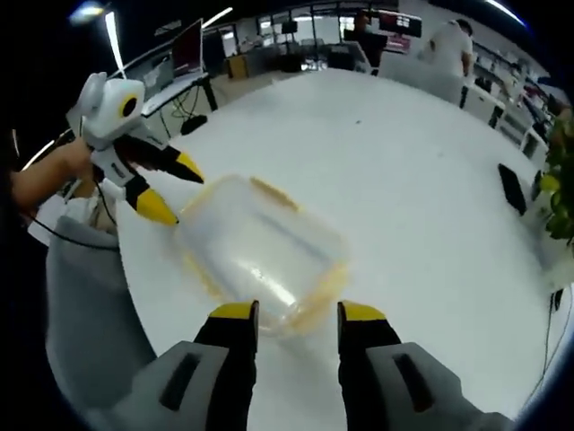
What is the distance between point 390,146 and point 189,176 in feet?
1.160

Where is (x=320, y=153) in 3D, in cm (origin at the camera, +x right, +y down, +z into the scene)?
(4.7, -11.7, 32.9)

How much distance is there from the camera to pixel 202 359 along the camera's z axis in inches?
1.80

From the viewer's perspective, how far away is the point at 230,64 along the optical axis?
3.416 metres

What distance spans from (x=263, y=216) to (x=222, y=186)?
11.0cm

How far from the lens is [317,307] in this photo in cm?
18.8

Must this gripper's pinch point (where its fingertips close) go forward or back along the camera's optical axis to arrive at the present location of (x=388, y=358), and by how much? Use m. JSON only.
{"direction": "back", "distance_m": 0.080}

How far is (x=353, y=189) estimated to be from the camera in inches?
10.73

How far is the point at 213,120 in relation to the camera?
1.682 feet

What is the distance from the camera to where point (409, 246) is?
209 mm

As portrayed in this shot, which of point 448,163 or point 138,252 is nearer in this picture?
point 138,252

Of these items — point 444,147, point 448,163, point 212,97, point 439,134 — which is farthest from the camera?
point 212,97

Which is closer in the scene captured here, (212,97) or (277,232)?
(277,232)

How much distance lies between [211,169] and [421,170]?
40.3cm

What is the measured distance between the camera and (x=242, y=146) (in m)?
0.378

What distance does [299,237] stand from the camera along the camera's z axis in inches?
9.40

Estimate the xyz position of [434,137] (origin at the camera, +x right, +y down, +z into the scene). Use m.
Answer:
(0.342, -0.197, 0.342)

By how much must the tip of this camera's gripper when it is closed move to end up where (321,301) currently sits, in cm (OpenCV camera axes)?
(1.7, 3.4, 6.3)

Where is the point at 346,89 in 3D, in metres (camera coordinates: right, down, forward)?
(0.185, -0.462, 0.549)

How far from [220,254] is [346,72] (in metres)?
1.018

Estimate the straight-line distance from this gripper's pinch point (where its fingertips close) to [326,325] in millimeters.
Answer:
77

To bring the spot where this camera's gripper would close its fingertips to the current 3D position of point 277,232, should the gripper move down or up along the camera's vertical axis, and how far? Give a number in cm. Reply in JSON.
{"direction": "up", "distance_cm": 3.8}

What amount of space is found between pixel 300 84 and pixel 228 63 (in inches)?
193.90

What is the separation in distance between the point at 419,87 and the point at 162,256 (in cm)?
112.0

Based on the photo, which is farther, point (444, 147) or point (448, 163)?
point (444, 147)

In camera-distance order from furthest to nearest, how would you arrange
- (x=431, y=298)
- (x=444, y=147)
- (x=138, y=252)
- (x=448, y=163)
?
1. (x=444, y=147)
2. (x=448, y=163)
3. (x=138, y=252)
4. (x=431, y=298)

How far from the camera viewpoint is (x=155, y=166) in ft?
0.605
